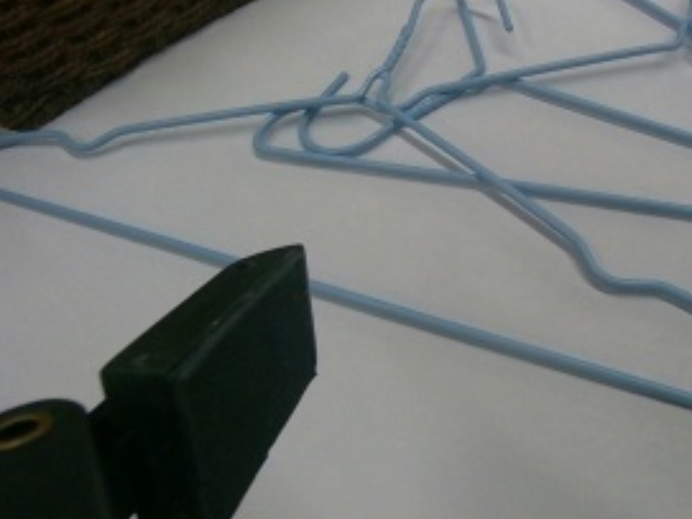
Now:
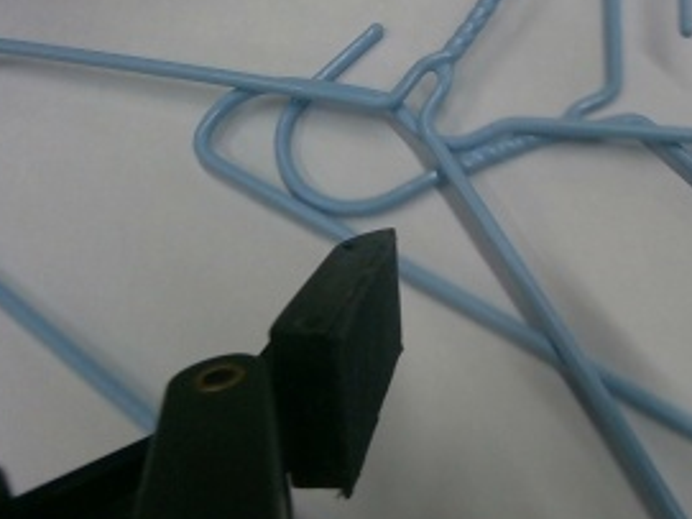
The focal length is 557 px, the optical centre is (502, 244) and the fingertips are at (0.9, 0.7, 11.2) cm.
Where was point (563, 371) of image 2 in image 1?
[487, 190]
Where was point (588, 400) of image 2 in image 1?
[506, 199]
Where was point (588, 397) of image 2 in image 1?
[506, 198]
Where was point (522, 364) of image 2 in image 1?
[459, 197]
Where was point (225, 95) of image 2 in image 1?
[266, 118]
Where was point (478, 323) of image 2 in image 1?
[429, 182]
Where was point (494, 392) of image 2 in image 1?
[449, 209]
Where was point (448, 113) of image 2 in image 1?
[393, 96]
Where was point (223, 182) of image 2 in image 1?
[270, 161]
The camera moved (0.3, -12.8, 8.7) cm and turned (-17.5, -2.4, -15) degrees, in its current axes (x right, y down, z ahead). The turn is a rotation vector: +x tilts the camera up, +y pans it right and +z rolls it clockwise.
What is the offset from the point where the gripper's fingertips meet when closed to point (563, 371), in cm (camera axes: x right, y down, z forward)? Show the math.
In image 1: (487, 190)
Lens distortion: small
With the camera's turn undone = (487, 190) rotated by (17.5, 2.4, 15) degrees = (549, 10)
Parallax in y = 10 − 371 = -361 px
Pixels from centre = 10 − 244 = -234 px
Depth = (focal length × move down − pixels from centre × move ahead) / parallax = (557 × (-12.8) − (-234) × 8.7) / (-361) = (-7129.6 − (-2035.8)) / (-361) = -5093.8 / (-361) = 14.1 cm
Right of the camera = (x − centre x) × depth / focal length = (563 − 502) × 14.1 / 557 = 1.5 cm
Down from the camera = (y − centre y) × depth / focal length = (371 − 244) × 14.1 / 557 = 3.2 cm
From the fingertips = (right, down, depth) − fingertips = (1.5, 3.2, 14.1) − (0.9, 0.7, 11.2) = (0.6, 2.5, 2.9) cm
Between the fingers? no
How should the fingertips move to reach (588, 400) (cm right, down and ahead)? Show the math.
In image 1: (506, 199)
Lens distortion: small
With the camera's turn undone = (506, 199) rotated by (17.5, 2.4, 15) degrees = (566, 26)
Parallax in y = 26 − 400 = -374 px
Pixels from centre = 26 − 244 = -218 px
Depth = (focal length × move down − pixels from centre × move ahead) / parallax = (557 × (-12.8) − (-218) × 8.7) / (-374) = (-7129.6 − (-1896.6)) / (-374) = -5233 / (-374) = 14.0 cm
Right of the camera = (x − centre x) × depth / focal length = (588 − 502) × 14.0 / 557 = 2.2 cm
Down from the camera = (y − centre y) × depth / focal length = (400 − 244) × 14.0 / 557 = 3.9 cm
From the fingertips = (right, down, depth) − fingertips = (2.2, 3.9, 14.0) − (0.9, 0.7, 11.2) = (1.3, 3.2, 2.8) cm
Between the fingers? no
